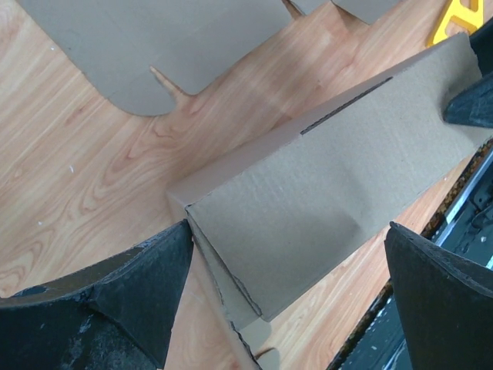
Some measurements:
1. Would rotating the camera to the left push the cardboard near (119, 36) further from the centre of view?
No
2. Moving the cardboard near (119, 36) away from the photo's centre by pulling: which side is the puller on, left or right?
Left
